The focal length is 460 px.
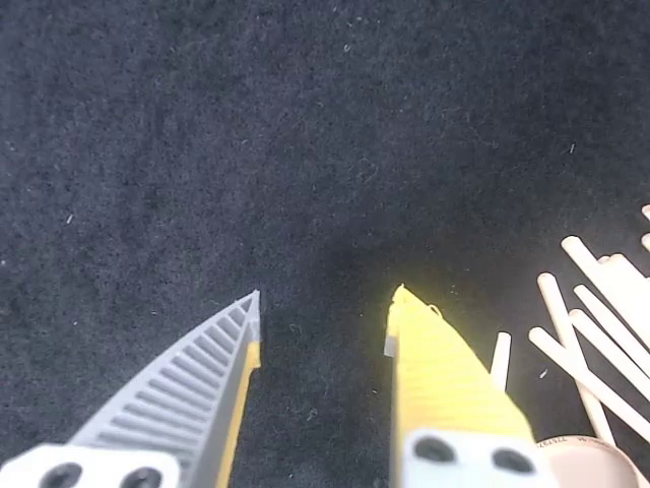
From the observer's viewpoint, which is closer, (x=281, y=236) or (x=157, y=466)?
(x=157, y=466)

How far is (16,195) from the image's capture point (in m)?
0.144

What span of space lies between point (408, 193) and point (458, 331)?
5.3cm

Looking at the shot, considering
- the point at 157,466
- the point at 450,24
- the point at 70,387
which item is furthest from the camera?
the point at 70,387

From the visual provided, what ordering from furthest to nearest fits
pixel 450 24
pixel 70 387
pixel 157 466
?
pixel 70 387 > pixel 450 24 > pixel 157 466

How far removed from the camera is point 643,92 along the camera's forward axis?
0.145 meters

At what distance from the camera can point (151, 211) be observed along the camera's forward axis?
14.6cm

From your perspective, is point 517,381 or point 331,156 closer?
point 331,156

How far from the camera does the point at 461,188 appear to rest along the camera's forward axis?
149 millimetres

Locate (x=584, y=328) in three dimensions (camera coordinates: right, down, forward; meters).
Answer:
(0.094, 0.032, 0.161)

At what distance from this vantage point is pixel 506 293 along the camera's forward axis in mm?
159

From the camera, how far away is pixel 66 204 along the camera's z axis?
145mm

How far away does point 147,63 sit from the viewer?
136mm

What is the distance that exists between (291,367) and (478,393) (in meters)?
0.082

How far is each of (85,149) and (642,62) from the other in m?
0.174

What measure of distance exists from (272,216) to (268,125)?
0.092ft

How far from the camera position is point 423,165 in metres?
0.147

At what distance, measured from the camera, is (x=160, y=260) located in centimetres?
15.0

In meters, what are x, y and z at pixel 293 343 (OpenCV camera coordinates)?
(-0.007, 0.036, 0.159)

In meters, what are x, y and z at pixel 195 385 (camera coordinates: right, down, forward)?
(-0.024, 0.031, 0.096)

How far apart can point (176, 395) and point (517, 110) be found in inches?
5.00

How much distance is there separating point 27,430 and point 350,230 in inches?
5.26
